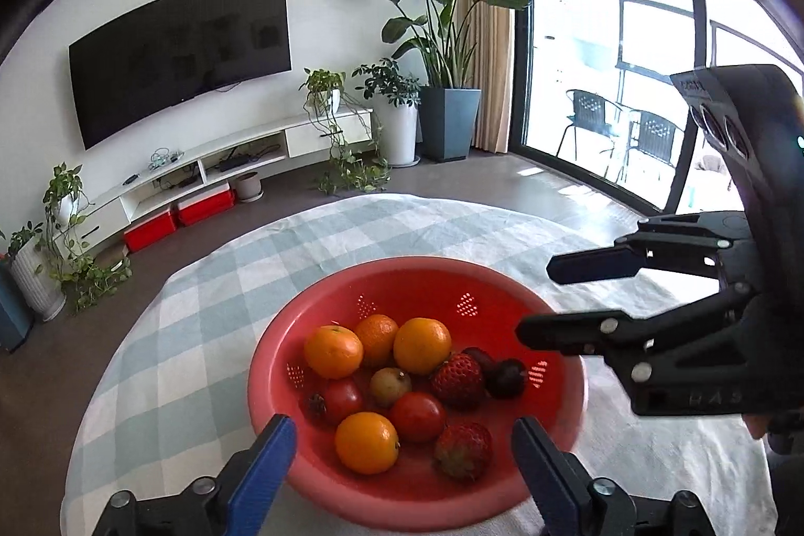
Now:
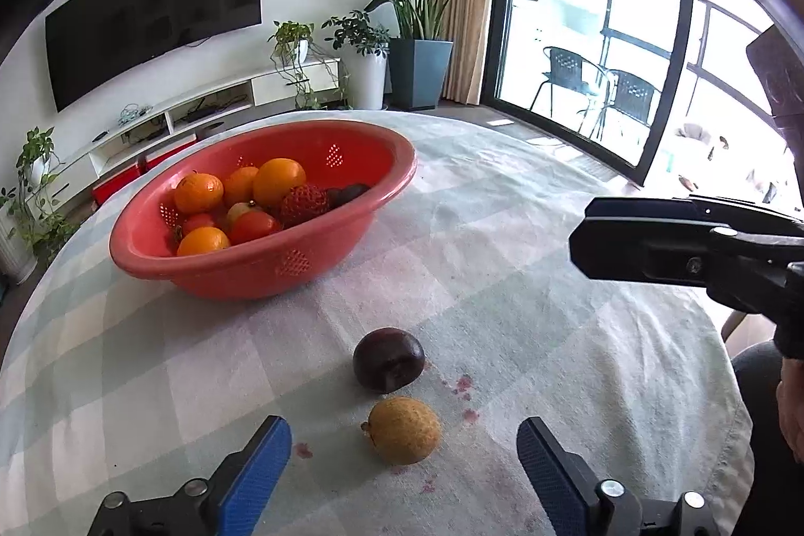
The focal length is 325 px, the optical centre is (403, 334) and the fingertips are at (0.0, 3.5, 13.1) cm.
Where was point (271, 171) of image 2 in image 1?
[419, 338]
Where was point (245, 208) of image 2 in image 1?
[396, 383]
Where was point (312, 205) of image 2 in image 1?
[472, 384]
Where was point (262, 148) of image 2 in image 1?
[384, 287]
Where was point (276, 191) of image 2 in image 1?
[427, 362]
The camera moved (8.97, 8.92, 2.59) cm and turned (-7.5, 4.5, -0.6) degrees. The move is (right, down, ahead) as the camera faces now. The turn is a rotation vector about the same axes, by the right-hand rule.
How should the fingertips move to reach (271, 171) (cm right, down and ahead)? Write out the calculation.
Same point in image 1: (419, 338)
Lens distortion: too large to triangulate
Estimated depth ≈ 20.3 cm
Right of the camera ≈ -9.7 cm
Down from the camera ≈ -12.0 cm
From the fingertips = (right, down, depth) - fingertips = (-9.7, -12.0, 20.3) - (0.0, 3.5, 13.1) = (-9.7, -15.5, 7.2) cm
Would the fingertips close on that exact spot? no
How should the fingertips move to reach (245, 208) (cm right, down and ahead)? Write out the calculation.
Same point in image 1: (396, 383)
Lens distortion: too large to triangulate
Estimated depth ≈ 20.0 cm
Right of the camera ≈ -11.3 cm
Down from the camera ≈ -9.0 cm
From the fingertips = (right, down, depth) - fingertips = (-11.3, -9.0, 20.0) - (0.0, 3.5, 13.1) = (-11.3, -12.5, 6.9) cm
Would the fingertips close on that exact spot? no
